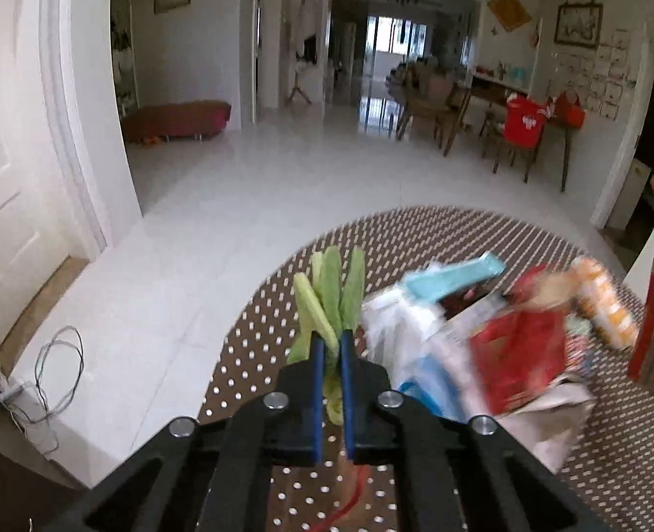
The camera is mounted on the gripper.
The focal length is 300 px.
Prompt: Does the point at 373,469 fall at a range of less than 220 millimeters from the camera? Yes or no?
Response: Yes

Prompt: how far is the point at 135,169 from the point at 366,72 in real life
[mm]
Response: About 3979 millimeters

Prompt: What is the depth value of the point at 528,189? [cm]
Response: About 235.1 centimeters

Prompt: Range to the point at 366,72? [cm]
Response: About 433.0 centimeters

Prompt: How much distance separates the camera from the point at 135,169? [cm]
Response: About 219.6 centimeters

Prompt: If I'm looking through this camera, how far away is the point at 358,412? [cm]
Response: About 7.7 centimeters

